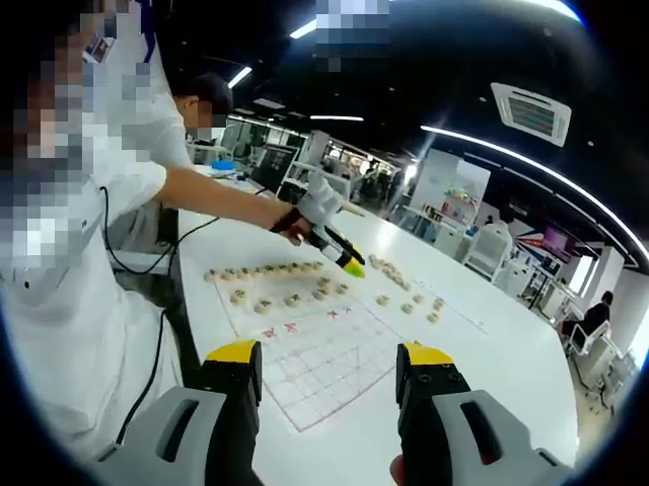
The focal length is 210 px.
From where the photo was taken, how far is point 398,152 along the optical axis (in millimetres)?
4772

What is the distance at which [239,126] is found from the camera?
463.8cm

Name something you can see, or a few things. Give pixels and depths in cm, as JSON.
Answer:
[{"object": "chessboard", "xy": [325, 359], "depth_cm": 26.4}]

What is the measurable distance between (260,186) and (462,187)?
4.080 m

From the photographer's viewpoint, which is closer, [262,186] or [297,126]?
[262,186]

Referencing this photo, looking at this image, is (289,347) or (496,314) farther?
(496,314)

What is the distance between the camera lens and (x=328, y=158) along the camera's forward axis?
200.72 inches

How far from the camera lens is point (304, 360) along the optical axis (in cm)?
25.3

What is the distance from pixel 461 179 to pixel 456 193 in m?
0.350

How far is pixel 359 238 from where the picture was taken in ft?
2.741

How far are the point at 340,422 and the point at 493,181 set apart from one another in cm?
583.3

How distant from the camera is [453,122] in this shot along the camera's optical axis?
285.9 centimetres

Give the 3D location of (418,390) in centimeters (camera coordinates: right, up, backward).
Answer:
(3.5, -5.5, -6.4)

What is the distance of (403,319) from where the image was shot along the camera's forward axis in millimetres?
406

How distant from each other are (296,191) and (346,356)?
849 millimetres

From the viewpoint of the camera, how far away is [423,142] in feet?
14.725

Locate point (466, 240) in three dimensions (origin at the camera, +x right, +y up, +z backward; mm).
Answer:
(2134, 109, -2802)

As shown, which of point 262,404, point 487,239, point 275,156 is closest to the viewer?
point 262,404
